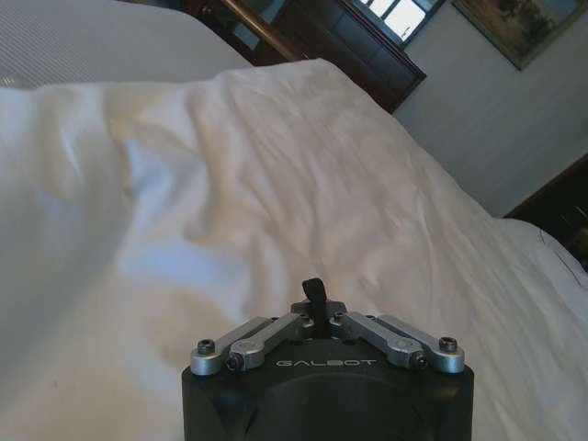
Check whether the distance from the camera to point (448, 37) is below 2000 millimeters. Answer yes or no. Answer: No
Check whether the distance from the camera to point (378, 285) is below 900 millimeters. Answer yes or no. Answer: Yes
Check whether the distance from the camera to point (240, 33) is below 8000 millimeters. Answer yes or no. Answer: Yes
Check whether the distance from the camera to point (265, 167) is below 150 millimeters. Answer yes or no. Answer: No
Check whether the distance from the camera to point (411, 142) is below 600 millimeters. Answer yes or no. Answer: No
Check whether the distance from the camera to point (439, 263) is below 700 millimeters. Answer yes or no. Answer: Yes
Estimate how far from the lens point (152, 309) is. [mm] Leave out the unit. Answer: 196
